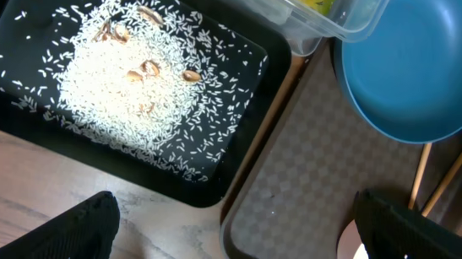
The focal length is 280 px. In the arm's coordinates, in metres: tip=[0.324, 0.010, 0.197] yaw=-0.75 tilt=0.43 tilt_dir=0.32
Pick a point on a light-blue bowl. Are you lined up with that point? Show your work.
Light-blue bowl: at (416, 73)
Where the gripper would land: (191, 124)
Error right in the image: about 0.277 m
Error up in the image: about 0.059 m
Image right, in the arm's axes = (cos(yaw), sin(yaw)) = (cos(-0.75), sin(-0.75)) = (0.732, -0.682)
Image up, in the arm's axes = (-sin(yaw), cos(yaw)) = (0.682, 0.732)
Move = error right * image right + error up * image up = 0.277 * (0.732, -0.682) + 0.059 * (0.682, 0.732) = (0.243, -0.146) m
Goal = tip + move = (0.324, 0.010) + (0.243, -0.146) = (0.567, -0.136) m
Length of the move = sqrt(0.243^2 + (-0.146)^2) = 0.283 m
Lined up (within 0.02 m)? 0.283 >= 0.02, so no
